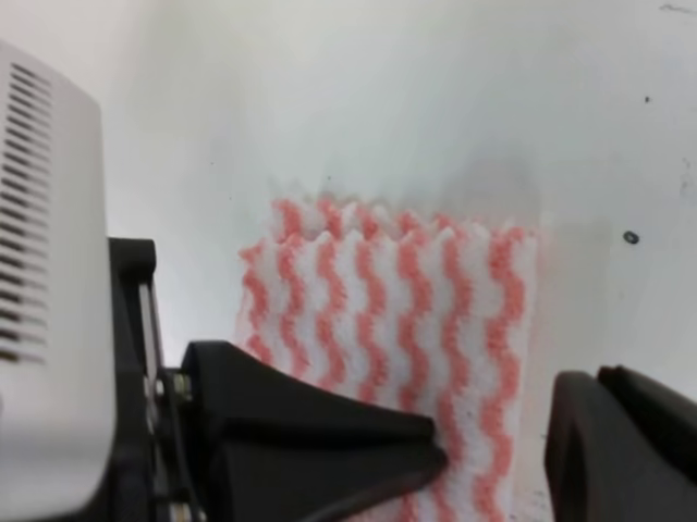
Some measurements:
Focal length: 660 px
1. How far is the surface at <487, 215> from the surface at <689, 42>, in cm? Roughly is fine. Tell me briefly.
The surface at <689, 42> lies at a distance from the surface at <487, 215> of about 7 centimeters.
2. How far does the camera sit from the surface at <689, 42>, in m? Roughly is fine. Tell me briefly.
The range from the camera to the surface at <689, 42> is 0.18 meters.
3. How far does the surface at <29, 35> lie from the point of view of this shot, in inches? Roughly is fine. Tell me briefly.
The z-distance from the camera to the surface at <29, 35> is 13 inches.
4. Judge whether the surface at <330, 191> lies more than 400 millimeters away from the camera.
Nope.
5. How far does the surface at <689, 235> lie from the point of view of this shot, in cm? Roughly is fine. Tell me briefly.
From where the picture was taken, the surface at <689, 235> is about 19 centimeters away.
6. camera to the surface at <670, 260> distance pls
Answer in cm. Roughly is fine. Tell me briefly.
The surface at <670, 260> lies at roughly 19 centimeters from the camera.
